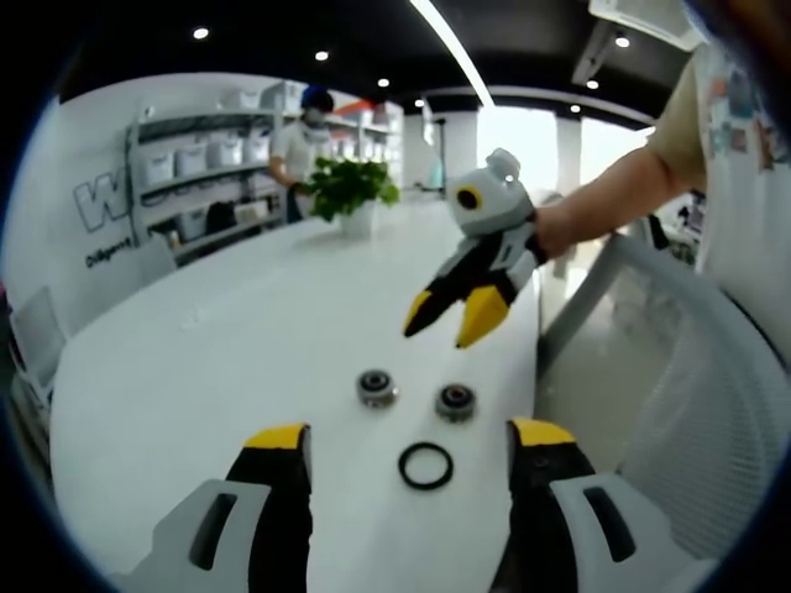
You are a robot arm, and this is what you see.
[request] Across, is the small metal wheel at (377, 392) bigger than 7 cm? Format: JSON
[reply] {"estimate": false}
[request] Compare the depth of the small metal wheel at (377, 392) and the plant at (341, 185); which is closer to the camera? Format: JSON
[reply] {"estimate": "small metal wheel"}
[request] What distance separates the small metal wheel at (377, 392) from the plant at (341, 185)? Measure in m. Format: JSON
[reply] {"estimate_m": 0.73}
